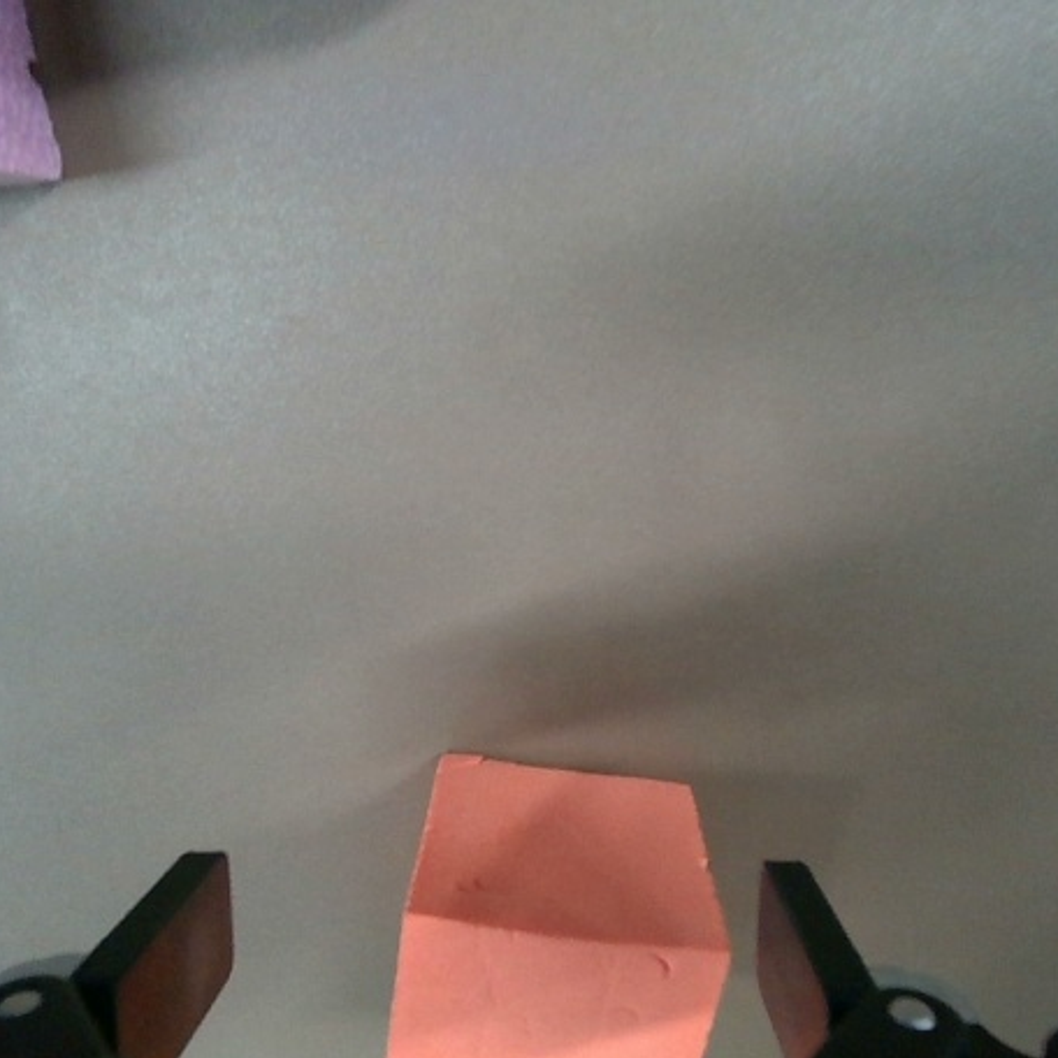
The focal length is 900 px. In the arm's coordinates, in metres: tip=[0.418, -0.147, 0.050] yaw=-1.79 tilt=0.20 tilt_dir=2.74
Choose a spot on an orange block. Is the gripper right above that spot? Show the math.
Orange block: pixel (558, 952)
Spot straight below the gripper: (500, 878)
Error right in the picture ≈ 0.011 m
Error up in the picture ≈ -0.009 m
Picture right, in the arm's axes = (cos(yaw), sin(yaw)) = (cos(-1.79), sin(-1.79)) = (-0.217, -0.976)
Picture up, in the arm's axes = (-sin(yaw), cos(yaw)) = (0.976, -0.217)
Move = error right × picture right + error up × picture up = 0.011 × (-0.217, -0.976) + (-0.009) × (0.976, -0.217) = (-0.011, -0.009) m
New position = tip + move = (0.418, -0.147) + (-0.011, -0.009) = (0.407, -0.156) m
Distance to move = √((-0.011)² + (-0.009)²) = 0.014 m
Lined up (within 0.02 m)? 0.014 < 0.02, so yes
